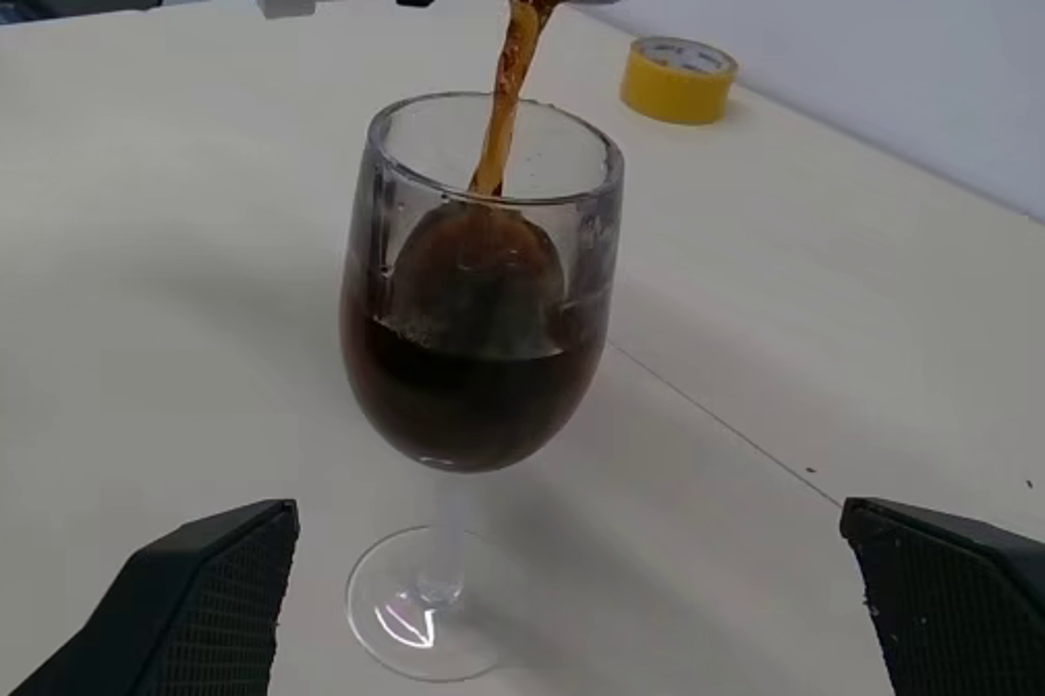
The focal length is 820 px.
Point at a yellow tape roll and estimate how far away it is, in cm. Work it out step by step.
Pixel: (679, 79)
Edges: (627, 68), (726, 93)
Apparent span = √((726 - 627)² + (93 - 68)²) = 102 px
Real span ≈ 8.1 cm
Distance = focal length × real span / apparent span = 820 × 8.1 / 102 = 65.1 cm
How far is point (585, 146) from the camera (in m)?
0.193
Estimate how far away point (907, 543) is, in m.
0.089
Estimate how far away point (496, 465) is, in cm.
21.7
